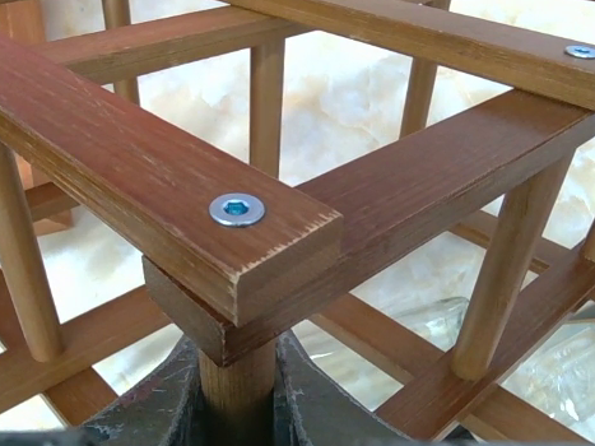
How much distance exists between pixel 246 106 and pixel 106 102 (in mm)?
240

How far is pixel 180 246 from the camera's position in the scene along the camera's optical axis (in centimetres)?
7.5

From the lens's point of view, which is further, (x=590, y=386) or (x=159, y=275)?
(x=590, y=386)

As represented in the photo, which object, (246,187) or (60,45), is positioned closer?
(246,187)

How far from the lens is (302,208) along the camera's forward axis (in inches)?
3.24

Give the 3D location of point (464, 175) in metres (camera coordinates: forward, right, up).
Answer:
(0.110, 0.032, 0.009)

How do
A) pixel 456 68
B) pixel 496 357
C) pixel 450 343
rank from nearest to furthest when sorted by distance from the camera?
pixel 456 68 < pixel 496 357 < pixel 450 343

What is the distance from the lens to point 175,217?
0.078 m

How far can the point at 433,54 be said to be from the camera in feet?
0.504

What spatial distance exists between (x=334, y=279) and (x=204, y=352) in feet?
0.078

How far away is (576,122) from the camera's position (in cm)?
13.2

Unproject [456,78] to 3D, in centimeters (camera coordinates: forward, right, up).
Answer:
(34.4, 9.5, 8.7)

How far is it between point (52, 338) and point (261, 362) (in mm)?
130

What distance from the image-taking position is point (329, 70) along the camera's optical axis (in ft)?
1.132

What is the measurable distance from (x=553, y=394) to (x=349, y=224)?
0.802 feet

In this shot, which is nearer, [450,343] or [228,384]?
[228,384]

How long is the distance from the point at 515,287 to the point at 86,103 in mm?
136

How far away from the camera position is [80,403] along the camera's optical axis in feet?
0.616

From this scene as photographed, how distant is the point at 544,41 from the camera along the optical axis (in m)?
0.146

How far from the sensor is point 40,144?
9.5cm

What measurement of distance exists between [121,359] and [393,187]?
10.38 inches

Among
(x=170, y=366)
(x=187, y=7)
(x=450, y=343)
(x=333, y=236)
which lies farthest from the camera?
(x=187, y=7)

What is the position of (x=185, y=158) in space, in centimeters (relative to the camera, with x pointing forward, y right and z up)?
(9.2, -1.9, 1.1)
